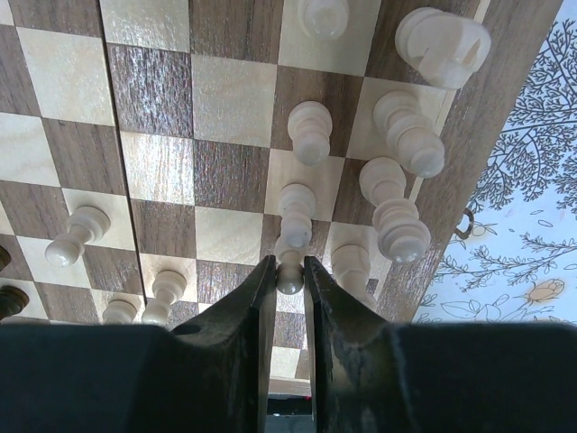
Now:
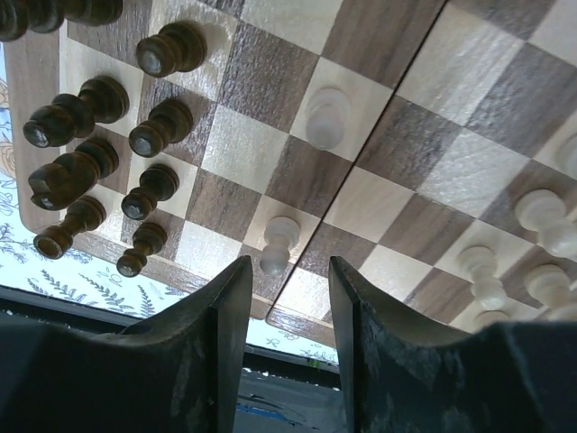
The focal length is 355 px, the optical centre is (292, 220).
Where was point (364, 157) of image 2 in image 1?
[141, 245]
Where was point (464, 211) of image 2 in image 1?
[244, 263]
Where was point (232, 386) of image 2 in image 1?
on the gripper
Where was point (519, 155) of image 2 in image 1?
[252, 213]
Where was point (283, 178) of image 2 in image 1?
[96, 273]
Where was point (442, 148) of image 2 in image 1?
[191, 224]
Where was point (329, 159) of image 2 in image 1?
[118, 252]
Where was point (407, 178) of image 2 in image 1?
[182, 251]
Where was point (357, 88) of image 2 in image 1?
[101, 201]
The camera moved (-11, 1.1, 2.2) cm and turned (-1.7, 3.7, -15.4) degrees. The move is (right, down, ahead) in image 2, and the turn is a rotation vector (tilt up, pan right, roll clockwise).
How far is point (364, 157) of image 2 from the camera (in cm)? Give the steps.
In image 1: (141, 245)
Lens distortion: small
With the camera's turn undone = (141, 245) rotated by (1.7, -3.7, 15.4) degrees = (114, 190)
Parallax in x = 114 - 364 = -250 px
Pixels from centre = 114 - 292 = -178 px
Depth = (focal length · move right - pixels from centre · move ahead) / parallax = (355 · (-11) - (-178) · 2.2) / (-250) = (-3905 - (-391.6)) / (-250) = -3513.4 / (-250) = 14.1 cm
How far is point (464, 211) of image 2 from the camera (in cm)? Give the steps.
In image 1: (244, 263)
Lens distortion: small
With the camera's turn undone = (244, 263) rotated by (1.7, -3.7, 15.4) degrees = (212, 235)
Parallax in x = 212 - 464 = -252 px
Pixels from centre = 212 - 292 = -80 px
Depth = (focal length · move right - pixels from centre · move ahead) / parallax = (355 · (-11) - (-80) · 2.2) / (-252) = (-3905 - (-176)) / (-252) = -3729 / (-252) = 14.8 cm
